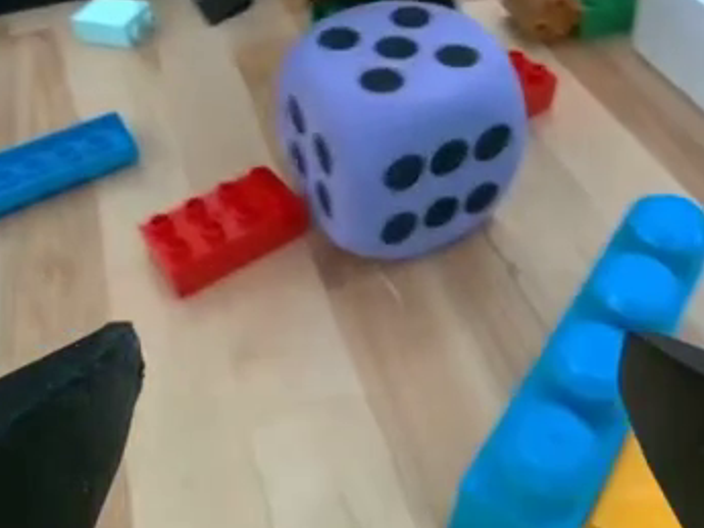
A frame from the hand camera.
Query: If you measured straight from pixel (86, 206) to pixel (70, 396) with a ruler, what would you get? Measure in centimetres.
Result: Best guess: 25.1 cm.
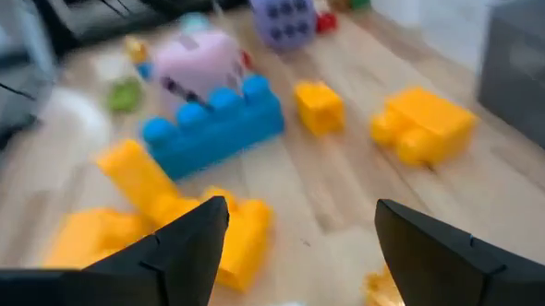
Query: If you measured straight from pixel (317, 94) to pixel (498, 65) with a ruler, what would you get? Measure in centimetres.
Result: Best guess: 15.2 cm.
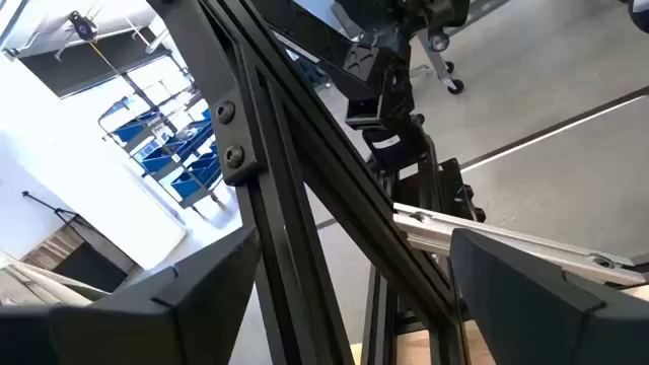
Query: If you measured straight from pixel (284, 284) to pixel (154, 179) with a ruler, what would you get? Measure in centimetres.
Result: Best guess: 449.3 cm.
